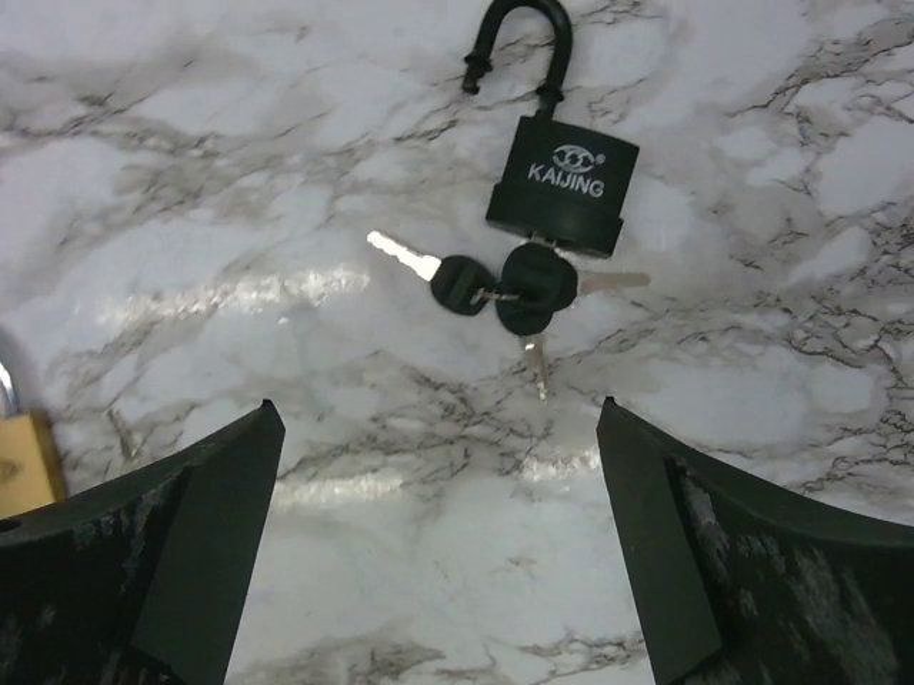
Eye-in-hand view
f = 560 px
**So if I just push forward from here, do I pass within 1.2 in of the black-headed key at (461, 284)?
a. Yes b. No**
b

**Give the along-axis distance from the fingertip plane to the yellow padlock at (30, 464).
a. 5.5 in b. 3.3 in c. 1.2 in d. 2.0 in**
d

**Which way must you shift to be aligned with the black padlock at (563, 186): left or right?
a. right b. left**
a

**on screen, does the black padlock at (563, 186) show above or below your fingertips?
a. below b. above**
b

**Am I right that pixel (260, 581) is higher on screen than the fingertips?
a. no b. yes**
a

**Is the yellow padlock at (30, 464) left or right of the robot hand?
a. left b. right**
a

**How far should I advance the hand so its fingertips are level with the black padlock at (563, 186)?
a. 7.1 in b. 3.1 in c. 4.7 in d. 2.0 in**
c

